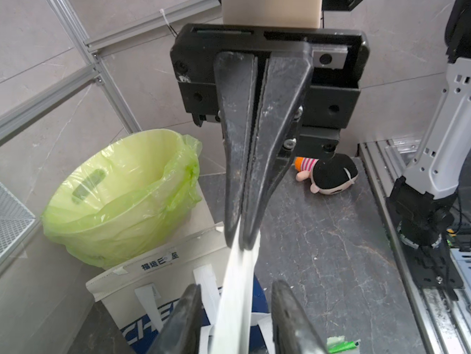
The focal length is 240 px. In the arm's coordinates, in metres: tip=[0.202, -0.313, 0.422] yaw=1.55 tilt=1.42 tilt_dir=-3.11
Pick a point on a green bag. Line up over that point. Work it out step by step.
Green bag: at (124, 200)
Going straight down, the gripper lands at: (236, 298)
Error right in the picture ≈ -0.205 m
Error up in the picture ≈ 0.207 m
Picture right, in the arm's axes = (cos(yaw), sin(yaw)) = (cos(1.55), sin(1.55)) = (0.021, 1.000)
Picture up, in the arm's axes = (-sin(yaw), cos(yaw)) = (-1.000, 0.021)
Move = error right * picture right + error up * picture up = -0.205 * (0.021, 1.000) + 0.207 * (-1.000, 0.021) = (-0.211, -0.201) m
New position = tip + move = (0.202, -0.313) + (-0.211, -0.201) = (-0.009, -0.514) m
Distance to move = sqrt((-0.211)^2 + (-0.201)^2) = 0.291 m
Lined up before moving (within 0.02 m)? 0.291 >= 0.02, so no
